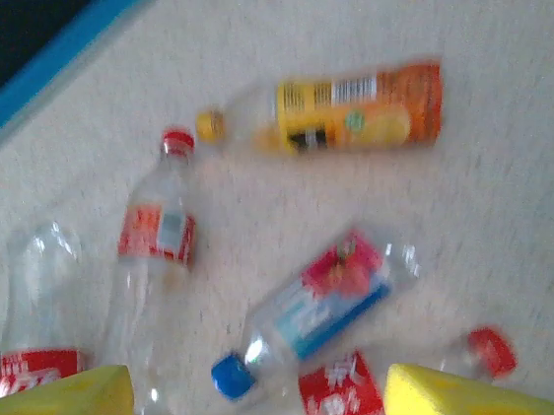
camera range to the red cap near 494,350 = 231 millimeters
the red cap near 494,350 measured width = 19 millimeters
